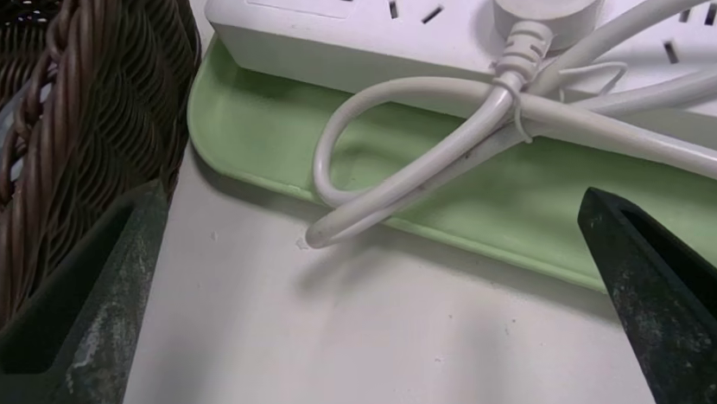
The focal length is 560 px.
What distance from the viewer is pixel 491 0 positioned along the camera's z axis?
0.578 ft

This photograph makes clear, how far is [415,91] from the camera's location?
174mm

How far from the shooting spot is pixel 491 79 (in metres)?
0.170

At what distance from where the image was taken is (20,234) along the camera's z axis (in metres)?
0.130

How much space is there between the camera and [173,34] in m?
0.205

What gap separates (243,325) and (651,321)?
5.94 inches

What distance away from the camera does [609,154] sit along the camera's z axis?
0.186 metres

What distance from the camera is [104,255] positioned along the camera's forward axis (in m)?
0.094

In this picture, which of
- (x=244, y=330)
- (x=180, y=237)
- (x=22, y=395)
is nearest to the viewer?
(x=22, y=395)

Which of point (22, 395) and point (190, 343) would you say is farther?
point (190, 343)

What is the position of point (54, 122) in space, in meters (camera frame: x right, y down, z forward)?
(-0.076, -0.020, 0.137)

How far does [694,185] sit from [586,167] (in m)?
0.031

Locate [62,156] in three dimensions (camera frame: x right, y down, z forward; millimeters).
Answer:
(-75, -12, 137)

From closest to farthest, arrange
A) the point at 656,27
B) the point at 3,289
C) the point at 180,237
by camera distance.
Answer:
the point at 3,289, the point at 656,27, the point at 180,237

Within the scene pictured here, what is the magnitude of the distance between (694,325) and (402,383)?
117 mm

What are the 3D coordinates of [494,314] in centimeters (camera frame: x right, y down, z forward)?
(4.5, 3.7, 18.5)

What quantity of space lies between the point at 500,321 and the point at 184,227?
0.132 m

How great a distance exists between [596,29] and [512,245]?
0.229 feet

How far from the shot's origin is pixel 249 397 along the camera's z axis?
20.3 cm

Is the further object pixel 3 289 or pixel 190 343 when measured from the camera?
pixel 190 343

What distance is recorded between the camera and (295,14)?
197 millimetres

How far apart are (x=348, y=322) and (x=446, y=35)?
10.2 centimetres

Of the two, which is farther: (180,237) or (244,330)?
(180,237)
